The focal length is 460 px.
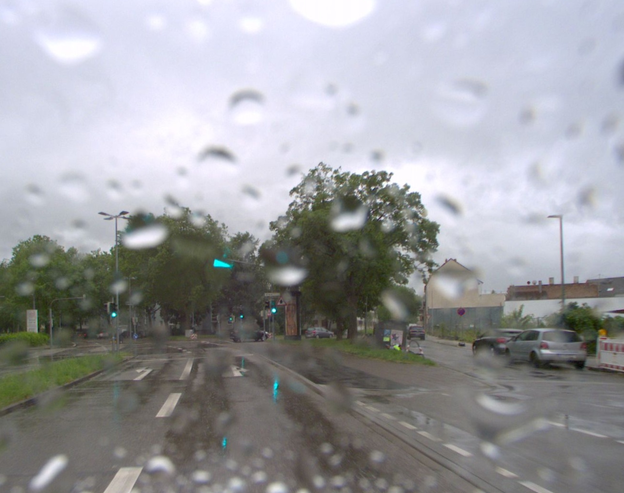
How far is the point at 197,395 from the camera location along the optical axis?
9672mm

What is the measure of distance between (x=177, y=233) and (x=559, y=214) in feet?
173

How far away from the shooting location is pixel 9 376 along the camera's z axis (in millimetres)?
11552

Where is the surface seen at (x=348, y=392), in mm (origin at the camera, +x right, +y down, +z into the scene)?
(742, 3200, 10252)

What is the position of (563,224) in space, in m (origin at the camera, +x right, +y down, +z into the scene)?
(12.51, -0.86, 26.78)

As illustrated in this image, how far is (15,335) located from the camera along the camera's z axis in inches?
1615

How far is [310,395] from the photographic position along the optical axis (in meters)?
10.0

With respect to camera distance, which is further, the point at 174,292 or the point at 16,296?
the point at 174,292

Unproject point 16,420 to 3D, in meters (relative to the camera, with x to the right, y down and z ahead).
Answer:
(-5.01, 2.85, 6.82)

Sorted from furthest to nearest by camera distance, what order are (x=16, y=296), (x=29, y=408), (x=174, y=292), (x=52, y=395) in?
(x=174, y=292)
(x=16, y=296)
(x=52, y=395)
(x=29, y=408)

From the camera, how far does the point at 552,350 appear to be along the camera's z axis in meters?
17.8

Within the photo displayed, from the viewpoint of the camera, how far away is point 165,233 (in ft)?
218

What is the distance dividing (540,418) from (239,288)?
63.7 m

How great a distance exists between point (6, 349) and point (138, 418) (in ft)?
8.09

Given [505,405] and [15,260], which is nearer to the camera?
[505,405]

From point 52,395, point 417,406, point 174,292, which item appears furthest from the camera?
point 174,292

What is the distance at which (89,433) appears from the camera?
6019 mm

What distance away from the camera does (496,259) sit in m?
37.4

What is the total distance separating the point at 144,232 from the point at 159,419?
64251 mm

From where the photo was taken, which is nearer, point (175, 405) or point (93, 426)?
point (93, 426)

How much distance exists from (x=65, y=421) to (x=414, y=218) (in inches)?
938

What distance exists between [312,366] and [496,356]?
11.0 m

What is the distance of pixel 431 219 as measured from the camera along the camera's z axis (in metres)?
28.2
